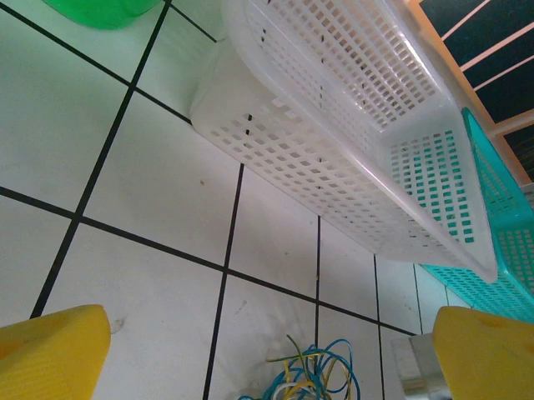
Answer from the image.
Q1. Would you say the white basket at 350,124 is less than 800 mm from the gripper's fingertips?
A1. Yes

